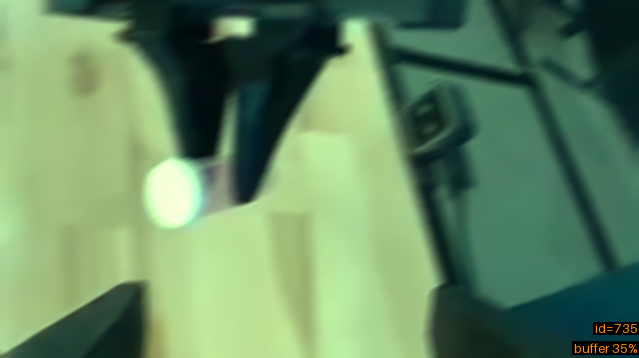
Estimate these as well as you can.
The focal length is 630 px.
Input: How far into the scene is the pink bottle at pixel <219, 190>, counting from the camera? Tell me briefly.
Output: Looks like 0.28 m.
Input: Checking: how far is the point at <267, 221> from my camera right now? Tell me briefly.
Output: Estimated at 0.41 m.
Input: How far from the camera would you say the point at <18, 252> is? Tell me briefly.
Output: Its depth is about 0.32 m.
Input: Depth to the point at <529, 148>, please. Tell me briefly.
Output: Around 2.16 m.
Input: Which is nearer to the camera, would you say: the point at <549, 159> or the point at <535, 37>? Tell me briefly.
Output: The point at <549, 159>.
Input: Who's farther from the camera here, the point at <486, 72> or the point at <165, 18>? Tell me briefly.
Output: It would be the point at <486, 72>.
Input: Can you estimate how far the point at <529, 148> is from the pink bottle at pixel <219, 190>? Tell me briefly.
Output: That's roughly 2.02 m.
